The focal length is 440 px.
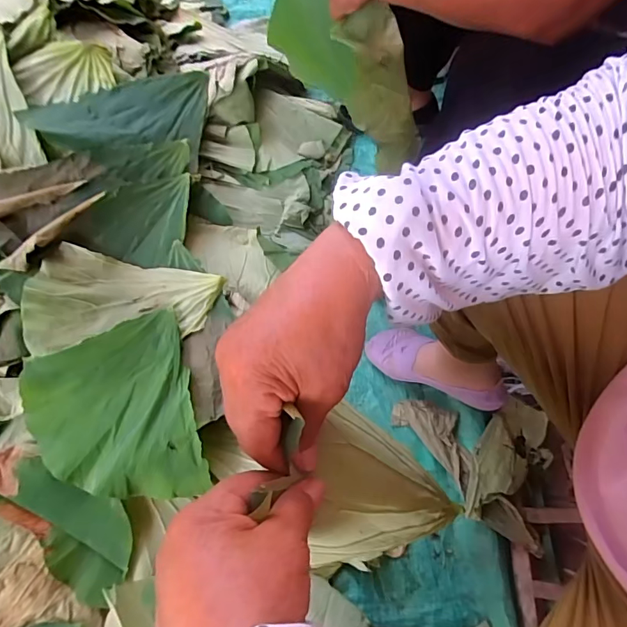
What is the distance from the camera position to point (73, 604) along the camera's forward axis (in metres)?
0.60

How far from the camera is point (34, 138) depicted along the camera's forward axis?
0.80 m

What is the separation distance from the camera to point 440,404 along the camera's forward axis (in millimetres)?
747

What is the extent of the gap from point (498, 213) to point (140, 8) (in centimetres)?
118.0

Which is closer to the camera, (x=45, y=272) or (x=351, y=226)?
(x=351, y=226)

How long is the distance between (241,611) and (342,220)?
19.7cm

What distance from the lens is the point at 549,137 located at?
25.3cm

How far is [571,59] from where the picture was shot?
58.9cm

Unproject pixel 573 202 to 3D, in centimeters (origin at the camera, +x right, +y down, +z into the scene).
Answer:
(15.4, -6.5, 25.5)

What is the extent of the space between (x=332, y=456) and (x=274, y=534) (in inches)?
3.67

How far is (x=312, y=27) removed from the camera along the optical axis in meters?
0.75

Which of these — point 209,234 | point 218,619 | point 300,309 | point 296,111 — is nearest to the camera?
point 218,619

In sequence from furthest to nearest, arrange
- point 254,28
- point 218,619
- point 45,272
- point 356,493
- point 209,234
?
point 254,28
point 209,234
point 45,272
point 356,493
point 218,619

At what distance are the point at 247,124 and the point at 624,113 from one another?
869 mm

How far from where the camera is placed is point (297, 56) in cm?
84.0

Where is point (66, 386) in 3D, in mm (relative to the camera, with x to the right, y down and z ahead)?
(-365, 112, 665)

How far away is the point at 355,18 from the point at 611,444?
0.58 metres

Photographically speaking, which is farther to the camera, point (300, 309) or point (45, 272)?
point (45, 272)

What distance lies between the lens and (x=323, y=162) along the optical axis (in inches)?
41.25

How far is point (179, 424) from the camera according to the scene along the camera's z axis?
25.58 inches

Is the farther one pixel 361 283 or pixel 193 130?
pixel 193 130

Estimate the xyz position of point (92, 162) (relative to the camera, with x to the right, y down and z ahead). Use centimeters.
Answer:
(-37.7, -25.5, 80.9)

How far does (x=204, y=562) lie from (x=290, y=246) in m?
0.76
